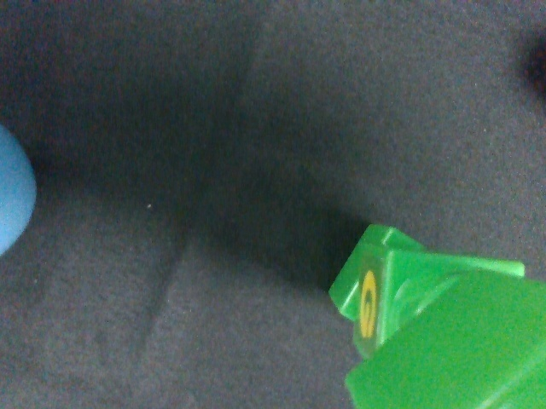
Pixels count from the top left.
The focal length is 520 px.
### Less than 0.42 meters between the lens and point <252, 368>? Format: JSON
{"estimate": true}

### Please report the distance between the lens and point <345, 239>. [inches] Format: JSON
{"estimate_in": 7.7}

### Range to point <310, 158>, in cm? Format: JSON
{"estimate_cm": 19.6}

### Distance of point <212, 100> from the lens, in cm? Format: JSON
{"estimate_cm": 19.7}

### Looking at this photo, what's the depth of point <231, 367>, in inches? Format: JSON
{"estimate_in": 7.7}

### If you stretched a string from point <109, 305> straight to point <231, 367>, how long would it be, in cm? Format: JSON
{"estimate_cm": 5.2}

